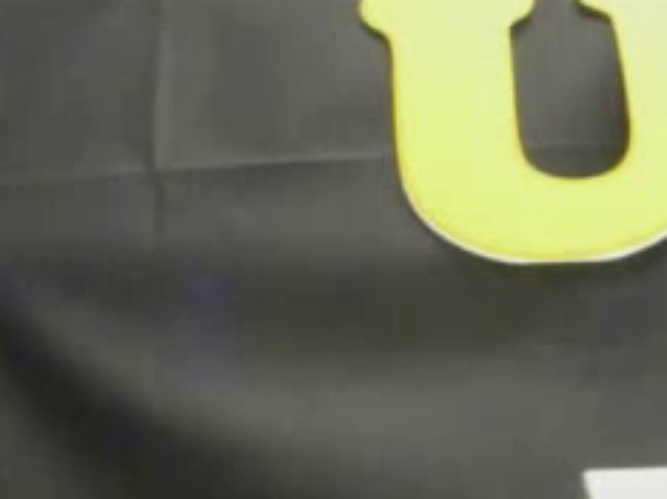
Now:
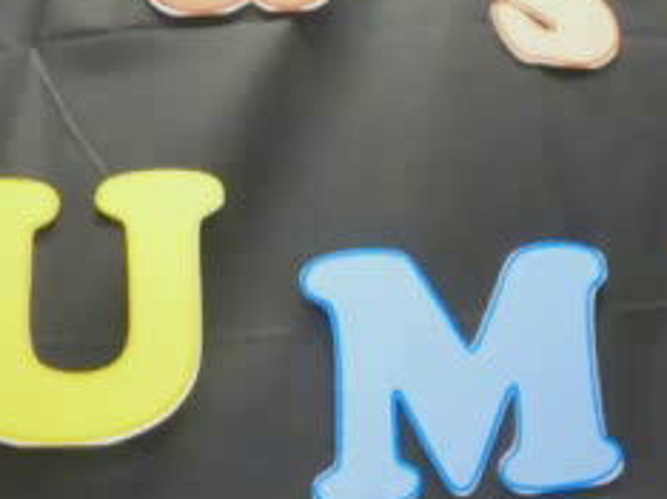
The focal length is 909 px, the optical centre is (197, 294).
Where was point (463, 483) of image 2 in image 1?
out of view
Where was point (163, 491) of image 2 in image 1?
[662, 317]
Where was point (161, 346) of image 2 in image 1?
[666, 147]
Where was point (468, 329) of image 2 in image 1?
out of view
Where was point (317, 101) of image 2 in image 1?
out of view
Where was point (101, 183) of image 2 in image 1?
out of view
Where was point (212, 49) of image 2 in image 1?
out of view
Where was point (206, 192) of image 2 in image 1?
out of view
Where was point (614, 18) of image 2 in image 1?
out of view
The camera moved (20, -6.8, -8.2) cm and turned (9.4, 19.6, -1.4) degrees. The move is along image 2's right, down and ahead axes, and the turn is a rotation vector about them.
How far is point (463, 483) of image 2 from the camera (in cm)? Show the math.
Match in image 1: out of view, so can't triangulate
Depth ~ 95.3 cm
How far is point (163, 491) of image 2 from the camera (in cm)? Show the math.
Match in image 1: (662, 317)
Lens distortion: too large to triangulate
Depth ~ 93.7 cm
